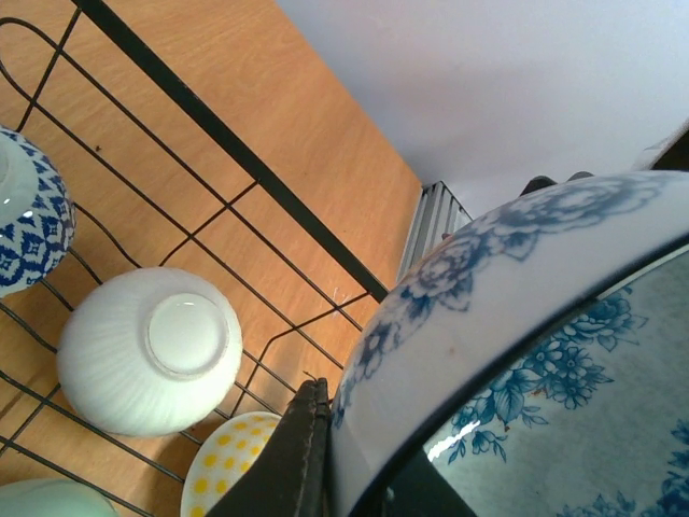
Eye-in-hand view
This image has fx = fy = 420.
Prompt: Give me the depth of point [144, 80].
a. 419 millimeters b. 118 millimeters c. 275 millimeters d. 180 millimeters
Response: a. 419 millimeters

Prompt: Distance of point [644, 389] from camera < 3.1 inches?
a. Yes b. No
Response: b. No

